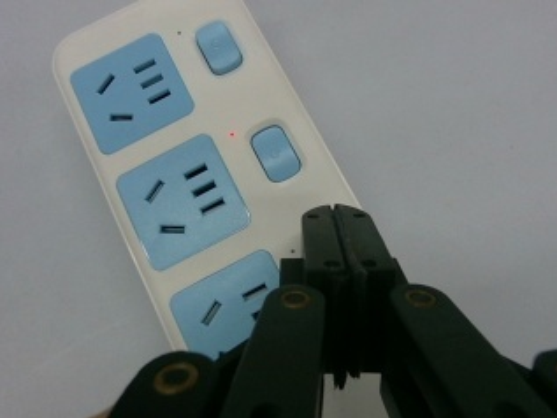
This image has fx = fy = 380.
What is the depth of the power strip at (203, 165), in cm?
12.1
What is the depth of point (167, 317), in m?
0.114
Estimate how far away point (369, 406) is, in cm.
12.4
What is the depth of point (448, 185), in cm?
14.7
